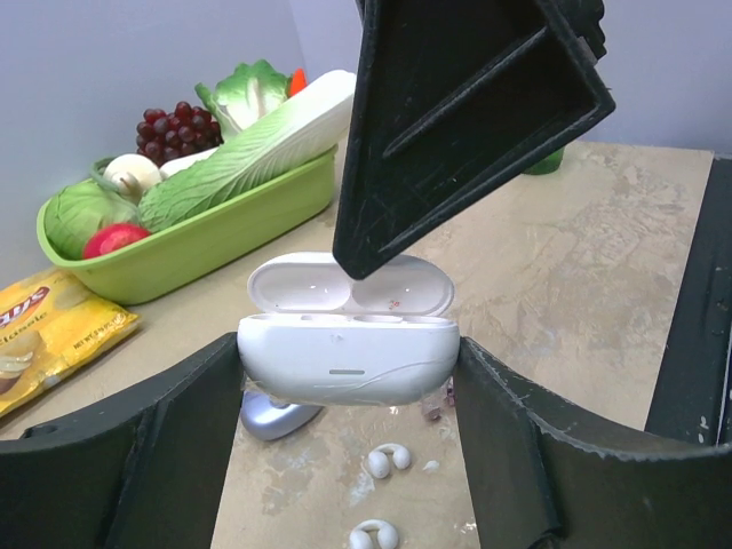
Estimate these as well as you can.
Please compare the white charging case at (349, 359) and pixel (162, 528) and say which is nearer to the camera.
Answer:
Pixel (162, 528).
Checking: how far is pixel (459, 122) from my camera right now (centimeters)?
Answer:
12 cm.
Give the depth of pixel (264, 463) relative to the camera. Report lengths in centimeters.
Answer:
31 cm.
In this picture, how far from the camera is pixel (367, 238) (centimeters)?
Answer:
13 cm.
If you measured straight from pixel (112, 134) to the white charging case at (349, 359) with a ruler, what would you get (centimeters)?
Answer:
66 cm.
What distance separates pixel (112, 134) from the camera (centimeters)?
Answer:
63 cm.
